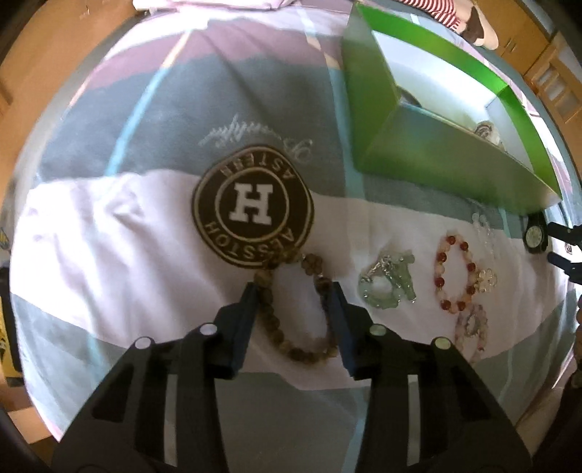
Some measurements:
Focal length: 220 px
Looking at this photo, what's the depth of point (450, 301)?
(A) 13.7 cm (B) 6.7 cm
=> A
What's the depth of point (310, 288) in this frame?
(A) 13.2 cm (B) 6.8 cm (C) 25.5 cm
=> A
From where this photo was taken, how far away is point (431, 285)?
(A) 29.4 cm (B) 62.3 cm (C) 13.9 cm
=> C
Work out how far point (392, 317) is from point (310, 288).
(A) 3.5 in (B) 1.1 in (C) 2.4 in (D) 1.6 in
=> C
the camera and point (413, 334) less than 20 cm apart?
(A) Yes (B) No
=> A
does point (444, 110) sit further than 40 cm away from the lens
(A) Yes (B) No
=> B
